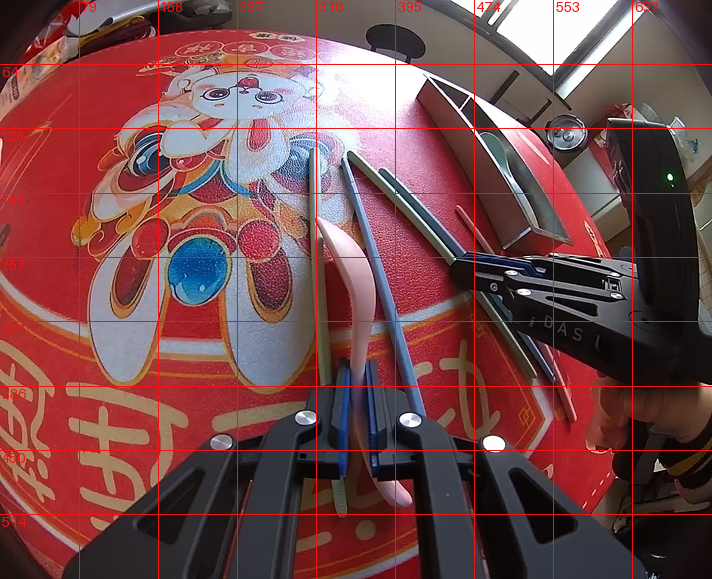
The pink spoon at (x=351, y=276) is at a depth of 121 millimetres.
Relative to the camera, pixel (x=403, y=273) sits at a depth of 168 millimetres.
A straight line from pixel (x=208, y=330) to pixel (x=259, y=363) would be 29 millimetres long.
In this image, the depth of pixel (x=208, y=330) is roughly 115 millimetres.
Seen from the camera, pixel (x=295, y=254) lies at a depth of 147 millimetres.
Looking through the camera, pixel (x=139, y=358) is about 97 millimetres away.
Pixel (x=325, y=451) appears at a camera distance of 70 millimetres.
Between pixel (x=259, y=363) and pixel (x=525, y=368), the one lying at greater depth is pixel (x=525, y=368).
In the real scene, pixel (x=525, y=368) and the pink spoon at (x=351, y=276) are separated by 156 millimetres, point to point.
